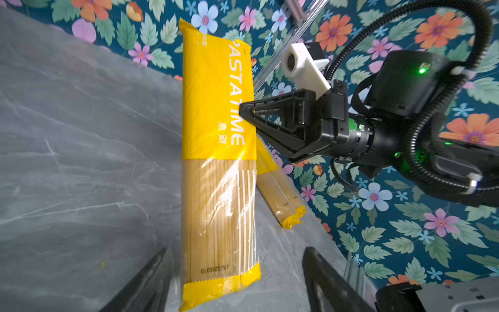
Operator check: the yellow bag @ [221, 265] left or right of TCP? left
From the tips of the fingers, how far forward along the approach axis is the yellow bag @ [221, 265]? 1.6 inches
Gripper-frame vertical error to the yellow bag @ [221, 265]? down by 2.7 inches
